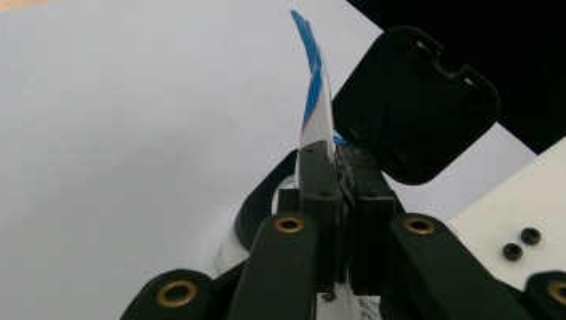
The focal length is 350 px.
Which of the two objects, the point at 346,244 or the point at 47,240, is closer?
the point at 346,244

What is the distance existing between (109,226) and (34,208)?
0.044m

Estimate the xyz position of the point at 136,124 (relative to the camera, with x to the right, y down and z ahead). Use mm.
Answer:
(-113, -28, 275)

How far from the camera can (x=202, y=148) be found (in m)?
0.282

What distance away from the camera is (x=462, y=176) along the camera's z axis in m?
0.368

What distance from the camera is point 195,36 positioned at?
351 millimetres

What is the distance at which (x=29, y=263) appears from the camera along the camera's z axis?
0.203 m

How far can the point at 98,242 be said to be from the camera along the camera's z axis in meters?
0.220

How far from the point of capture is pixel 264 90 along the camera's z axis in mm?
340

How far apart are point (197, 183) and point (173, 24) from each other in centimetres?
17.9

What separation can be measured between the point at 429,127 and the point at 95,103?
0.242 metres

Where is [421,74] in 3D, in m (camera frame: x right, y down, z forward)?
(0.072, -0.044, 0.177)

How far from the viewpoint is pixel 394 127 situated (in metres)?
0.192

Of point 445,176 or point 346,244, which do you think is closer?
point 346,244

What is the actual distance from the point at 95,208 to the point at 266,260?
20.5 cm

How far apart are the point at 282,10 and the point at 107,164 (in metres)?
0.282

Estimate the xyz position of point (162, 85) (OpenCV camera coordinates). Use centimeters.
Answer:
(-10.3, -6.4, 30.3)

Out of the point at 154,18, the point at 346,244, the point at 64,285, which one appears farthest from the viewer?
the point at 154,18

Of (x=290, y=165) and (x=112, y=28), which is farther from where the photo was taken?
(x=112, y=28)

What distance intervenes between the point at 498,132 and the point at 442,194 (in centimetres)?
16.6

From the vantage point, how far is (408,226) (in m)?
0.074

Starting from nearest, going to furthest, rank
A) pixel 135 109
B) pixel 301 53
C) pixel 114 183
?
1. pixel 114 183
2. pixel 135 109
3. pixel 301 53

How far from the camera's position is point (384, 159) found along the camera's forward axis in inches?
7.97
